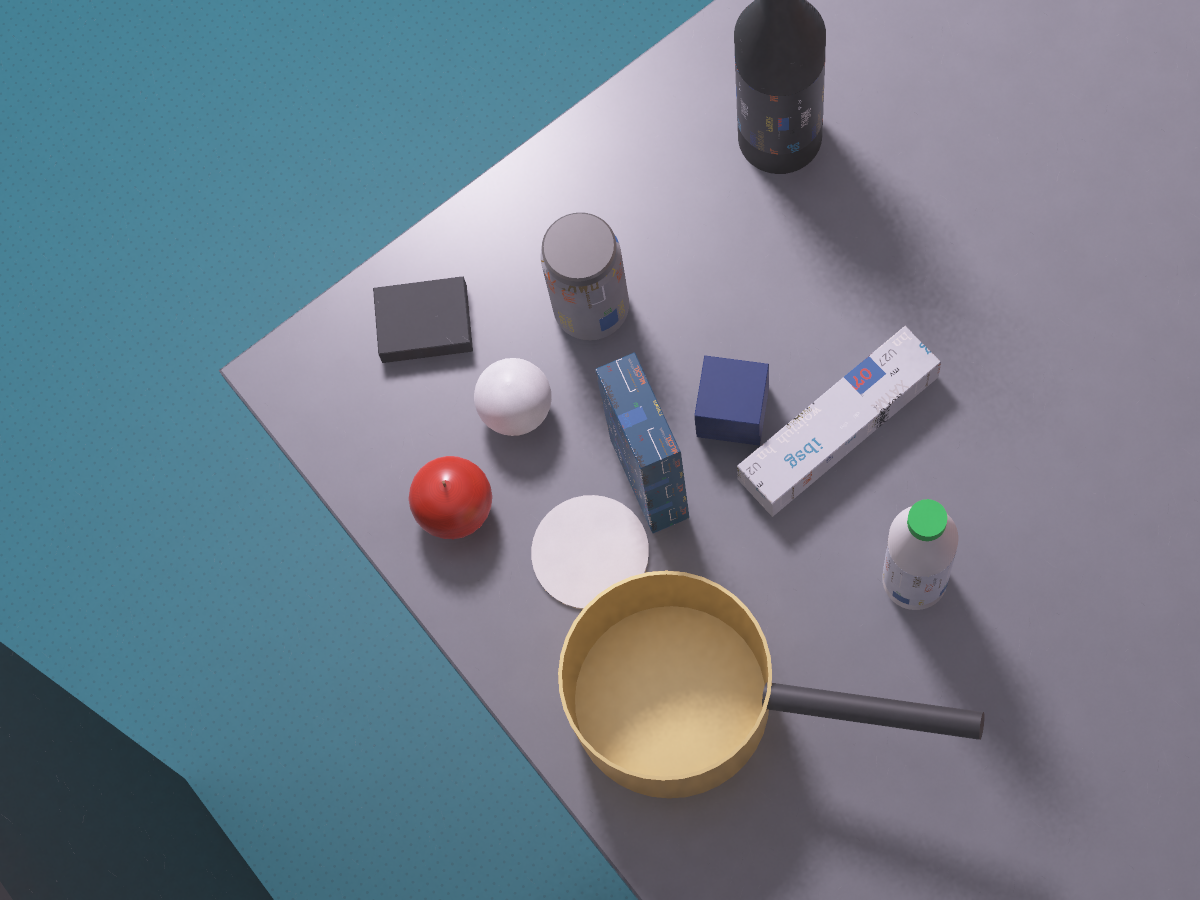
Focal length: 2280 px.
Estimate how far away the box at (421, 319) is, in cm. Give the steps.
Real size ≈ 8.1 cm
Endpoints: (376, 325), (468, 313)
Size in the image = √((468 − 376)² + (325 − 313)²) = 93 px
Distance = focal length × real size ÷ size in the image = 2280 × 8.1 ÷ 93 = 198.6 cm
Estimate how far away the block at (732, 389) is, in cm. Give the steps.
Real size ≈ 6.9 cm
Endpoints: (726, 440), (737, 360)
Size in the image = √((737 − 726)² + (440 − 360)²) = 81 px
Distance = focal length × real size ÷ size in the image = 2280 × 6.9 ÷ 81 = 194.2 cm
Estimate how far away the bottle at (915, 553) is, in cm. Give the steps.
Real size ≈ 5.2 cm
Endpoints: (887, 546), (952, 562)
Size in the image = √((952 − 887)² + (562 − 546)²) = 67 px
Distance = focal length × real size ÷ size in the image = 2280 × 5.2 ÷ 67 = 177.0 cm
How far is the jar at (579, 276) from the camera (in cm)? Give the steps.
Real size ≈ 6.5 cm
Endpoints: (547, 285), (623, 266)
Size in the image = √((623 − 547)² + (285 − 266)²) = 78 px
Distance = focal length × real size ÷ size in the image = 2280 × 6.5 ÷ 78 = 190.0 cm
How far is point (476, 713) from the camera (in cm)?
286.5
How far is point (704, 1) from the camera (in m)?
3.165
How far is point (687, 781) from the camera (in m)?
1.795
